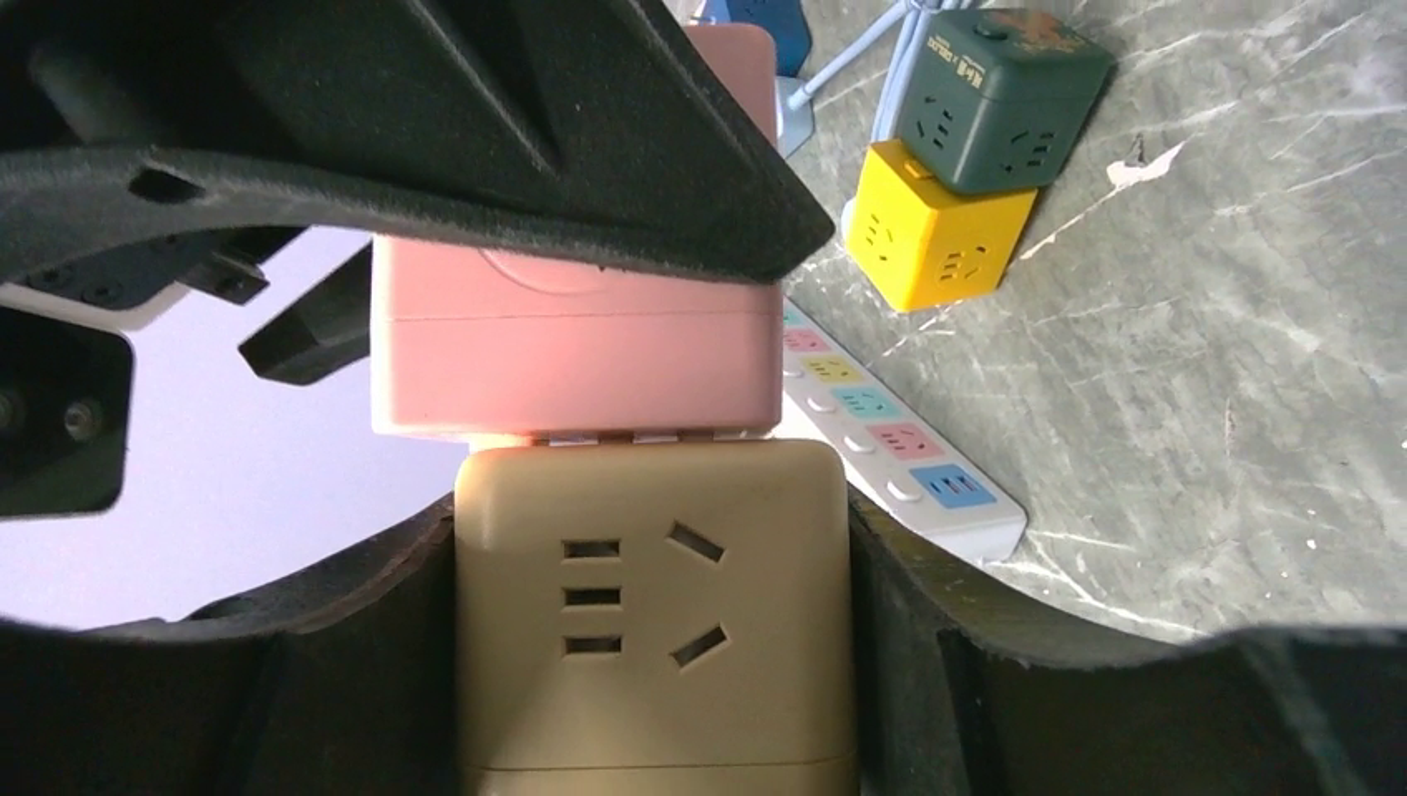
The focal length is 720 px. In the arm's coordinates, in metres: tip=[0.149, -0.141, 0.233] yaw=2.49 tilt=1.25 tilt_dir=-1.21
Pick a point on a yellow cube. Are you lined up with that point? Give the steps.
Yellow cube: pixel (929, 241)
Spot straight below the gripper: (1342, 372)
Gap right in the image ≈ -0.136 m
Gap up in the image ≈ 0.025 m
Image right, in the arm's axes = (cos(yaw), sin(yaw)) = (cos(2.49), sin(2.49)) = (-0.795, 0.606)
Image up, in the arm's axes = (-sin(yaw), cos(yaw)) = (-0.606, -0.795)
Move = gap right × image right + gap up × image up = -0.136 × (-0.795, 0.606) + 0.025 × (-0.606, -0.795) = (0.093, -0.102) m
New position = tip + move = (0.149, -0.141) + (0.093, -0.102) = (0.242, -0.243) m
Distance to move = √(0.093² + (-0.102)²) = 0.138 m
Lined up (within 0.02 m)? 0.138 ≥ 0.02, so no
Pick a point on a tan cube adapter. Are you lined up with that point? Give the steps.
Tan cube adapter: pixel (657, 679)
Spot straight below the gripper: (1342, 372)
Gap right in the image ≈ 0.051 m (measured in the arm's xy plane; from this camera angle, the point appears left of the landing spot)
Gap up in the image ≈ -0.001 m
Image right, in the arm's axes = (cos(yaw), sin(yaw)) = (cos(2.49), sin(2.49)) = (-0.795, 0.606)
Image up, in the arm's axes = (-sin(yaw), cos(yaw)) = (-0.606, -0.795)
Move = gap right × image right + gap up × image up = 0.051 × (-0.795, 0.606) + (-0.001) × (-0.606, -0.795) = (-0.040, 0.032) m
New position = tip + move = (0.149, -0.141) + (-0.040, 0.032) = (0.109, -0.109) m
Distance to move = √((-0.040)² + 0.032²) = 0.051 m
Lined up (within 0.02 m)? 0.051 ≥ 0.02, so no
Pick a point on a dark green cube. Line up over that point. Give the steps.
Dark green cube: pixel (1009, 70)
Spot straight below the gripper: (1342, 372)
Gap right in the image ≈ -0.107 m
Gap up in the image ≈ 0.094 m
Image right, in the arm's axes = (cos(yaw), sin(yaw)) = (cos(2.49), sin(2.49)) = (-0.795, 0.606)
Image up, in the arm's axes = (-sin(yaw), cos(yaw)) = (-0.606, -0.795)
Move = gap right × image right + gap up × image up = -0.107 × (-0.795, 0.606) + 0.094 × (-0.606, -0.795) = (0.028, -0.140) m
New position = tip + move = (0.149, -0.141) + (0.028, -0.140) = (0.177, -0.281) m
Distance to move = √(0.028² + (-0.140)²) = 0.143 m
Lined up before the move (within 0.02 m)? 0.143 ≥ 0.02, so no
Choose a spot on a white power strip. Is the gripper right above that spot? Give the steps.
White power strip: pixel (842, 410)
Spot straight below the gripper: (1342, 372)
Gap right in the image ≈ -0.206 m
Gap up in the image ≈ -0.081 m
Image right, in the arm's axes = (cos(yaw), sin(yaw)) = (cos(2.49), sin(2.49)) = (-0.795, 0.606)
Image up, in the arm's axes = (-sin(yaw), cos(yaw)) = (-0.606, -0.795)
Move = gap right × image right + gap up × image up = -0.206 × (-0.795, 0.606) + (-0.081) × (-0.606, -0.795) = (0.213, -0.060) m
New position = tip + move = (0.149, -0.141) + (0.213, -0.060) = (0.362, -0.201) m
Distance to move = √(0.213² + (-0.060)²) = 0.221 m
Lined up (within 0.02 m)? 0.221 ≥ 0.02, so no
